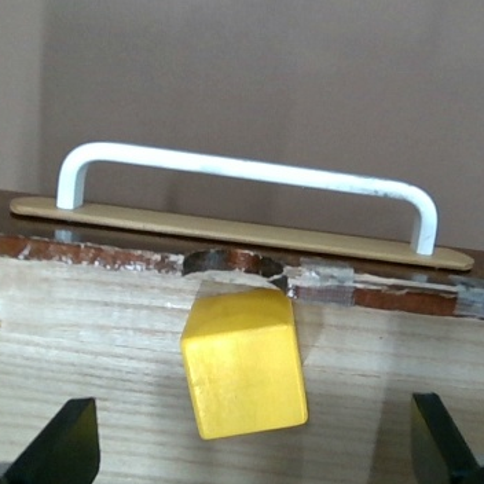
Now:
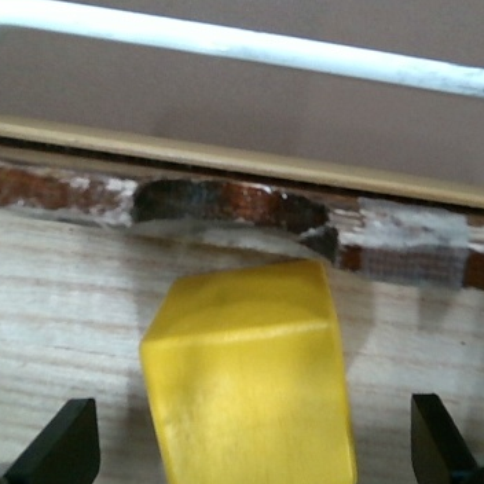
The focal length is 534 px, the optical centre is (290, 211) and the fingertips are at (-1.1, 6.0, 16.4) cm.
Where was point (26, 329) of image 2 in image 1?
[97, 334]
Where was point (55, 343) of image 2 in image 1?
[116, 343]
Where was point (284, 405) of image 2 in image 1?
[263, 374]
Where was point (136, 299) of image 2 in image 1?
[169, 313]
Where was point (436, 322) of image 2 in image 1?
[363, 324]
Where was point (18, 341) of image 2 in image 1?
[92, 342]
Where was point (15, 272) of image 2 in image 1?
[91, 298]
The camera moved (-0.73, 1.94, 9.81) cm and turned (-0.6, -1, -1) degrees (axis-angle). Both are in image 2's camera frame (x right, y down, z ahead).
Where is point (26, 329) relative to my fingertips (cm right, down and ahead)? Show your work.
Match in image 1: (97, 334)
Lens distortion: small
Corrected for the turn = (97, 334) rotated by (0.6, 1, 1) degrees = (106, 324)
Parallax in x = 106 - 26 = 80 px
Pixels from centre = 106 - 290 = -184 px
Depth = (focal length * move right - pixels from centre * move ahead) / parallax = (534 * (-0.73) - (-184) * 9.81) / 80 = (-389.82 - (-1805.04)) / 80 = 1415.22 / 80 = 17.7 cm
Right of the camera = (x - centre x) * depth / focal length = (26 - 290) * 17.7 / 534 = -8.8 cm
Down from the camera = (y - centre y) * depth / focal length = (329 - 211) * 17.7 / 534 = 3.9 cm
Offset = (right, down, depth) - fingertips = (-8.8, 3.9, 17.7) - (-1.1, 6.0, 16.4) = (-7.7, -2.1, 1.3) cm
Between the fingers? no
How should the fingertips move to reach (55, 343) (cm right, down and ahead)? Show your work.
Match in image 1: (116, 343)
Lens distortion: small
Corrected for the turn = (116, 343) rotated by (0.6, 1, 1) degrees = (124, 333)
Parallax in x = 124 - 55 = 69 px
Pixels from centre = 124 - 290 = -166 px
Depth = (focal length * move right - pixels from centre * move ahead) / parallax = (534 * (-0.73) - (-166) * 9.81) / 69 = (-389.82 - (-1628.46)) / 69 = 1238.64 / 69 = 18.0 cm
Right of the camera = (x - centre x) * depth / focal length = (55 - 290) * 18.0 / 534 = -7.9 cm
Down from the camera = (y - centre y) * depth / focal length = (343 - 211) * 18.0 / 534 = 4.4 cm
Offset = (right, down, depth) - fingertips = (-7.9, 4.4, 18.0) - (-1.1, 6.0, 16.4) = (-6.8, -1.6, 1.6) cm
Between the fingers? no
